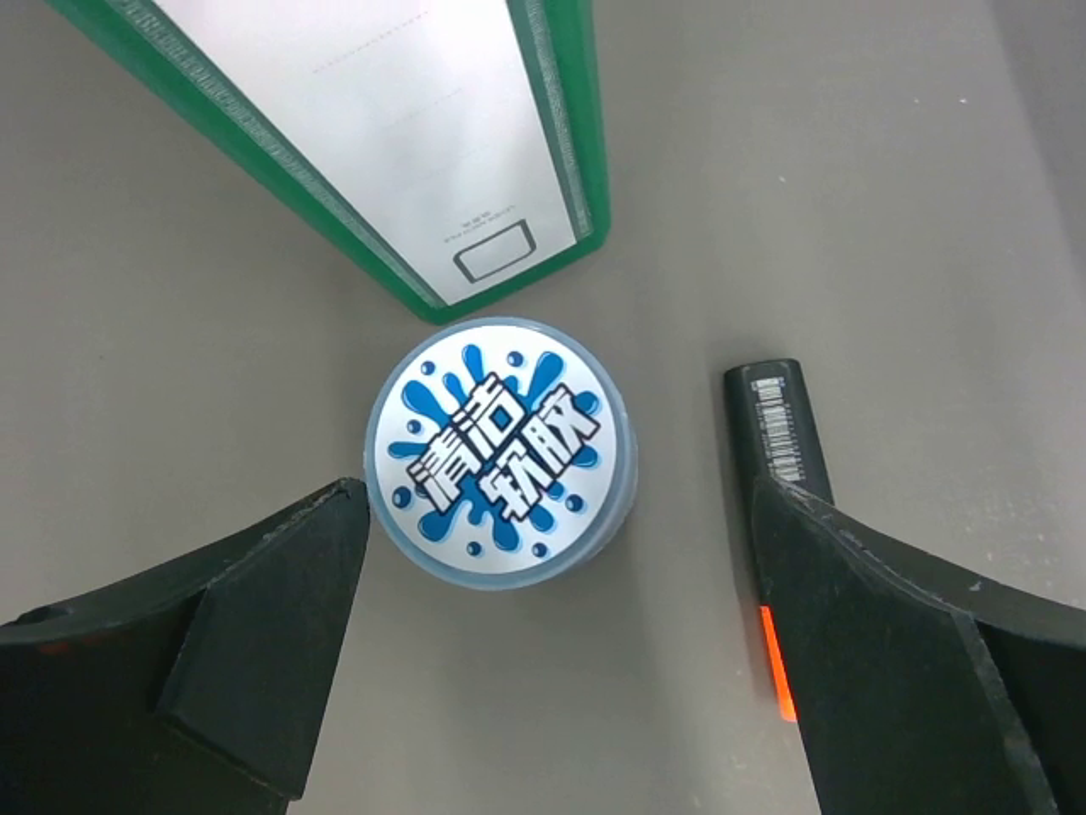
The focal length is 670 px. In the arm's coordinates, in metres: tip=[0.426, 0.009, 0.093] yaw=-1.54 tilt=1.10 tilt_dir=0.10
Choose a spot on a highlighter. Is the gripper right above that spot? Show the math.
Highlighter: at (784, 449)
Spot straight below the gripper: (556, 494)
Offset right in the image ≈ 0.061 m
Offset up in the image ≈ 0.018 m
Image right, in the arm's axes = (cos(yaw), sin(yaw)) = (cos(-1.54), sin(-1.54)) = (0.031, -1.000)
Image up, in the arm's axes = (-sin(yaw), cos(yaw)) = (1.000, 0.031)
Move = offset right × image right + offset up × image up = 0.061 × (0.031, -1.000) + 0.018 × (1.000, 0.031) = (0.020, -0.060) m
Goal = tip + move = (0.426, 0.009) + (0.020, -0.060) = (0.446, -0.051) m
Length of the move = √(0.020² + (-0.060)²) = 0.063 m
Lined up (within 0.02 m)? 0.063 ≥ 0.02, so no
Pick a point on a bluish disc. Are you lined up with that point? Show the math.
Bluish disc: at (501, 464)
Spot straight below the gripper: (556, 494)
Offset right in the image ≈ -0.013 m
Offset up in the image ≈ 0.006 m
Image right, in the arm's axes = (cos(yaw), sin(yaw)) = (cos(-1.54), sin(-1.54)) = (0.031, -1.000)
Image up, in the arm's axes = (-sin(yaw), cos(yaw)) = (1.000, 0.031)
Move = offset right × image right + offset up × image up = -0.013 × (0.031, -1.000) + 0.006 × (1.000, 0.031) = (0.006, 0.013) m
Goal = tip + move = (0.426, 0.009) + (0.006, 0.013) = (0.432, 0.022) m
Length of the move = √(0.006² + 0.013²) = 0.014 m
Lined up (within 0.02 m)? 0.014 < 0.02, so yes
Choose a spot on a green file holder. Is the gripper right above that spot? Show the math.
Green file holder: at (426, 153)
Spot straight below the gripper: (556, 494)
Offset right in the image ≈ -0.024 m
Offset up in the image ≈ 0.071 m
Image right, in the arm's axes = (cos(yaw), sin(yaw)) = (cos(-1.54), sin(-1.54)) = (0.031, -1.000)
Image up, in the arm's axes = (-sin(yaw), cos(yaw)) = (1.000, 0.031)
Move = offset right × image right + offset up × image up = -0.024 × (0.031, -1.000) + 0.071 × (1.000, 0.031) = (0.070, 0.026) m
Goal = tip + move = (0.426, 0.009) + (0.070, 0.026) = (0.496, 0.035) m
Length of the move = √(0.070² + 0.026²) = 0.075 m
Lined up (within 0.02 m)? 0.075 ≥ 0.02, so no
